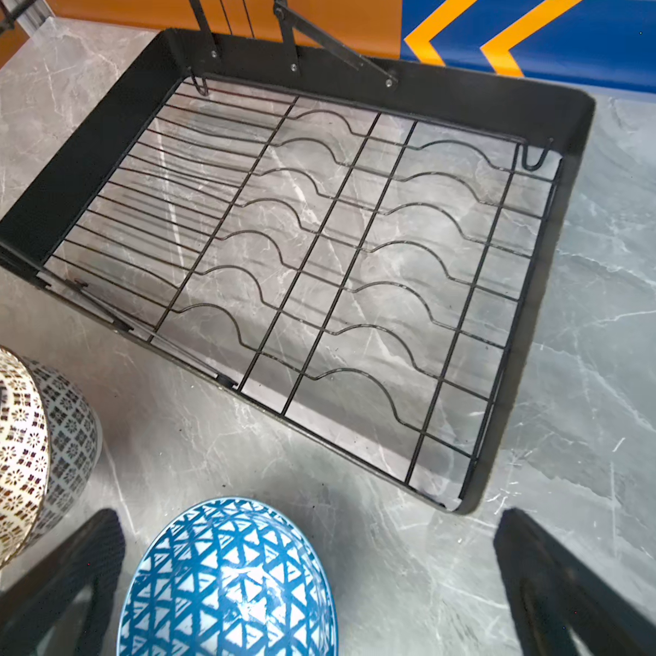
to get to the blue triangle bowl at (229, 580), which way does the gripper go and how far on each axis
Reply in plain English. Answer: Approximately 5 cm left, 16 cm down and 8 cm forward.
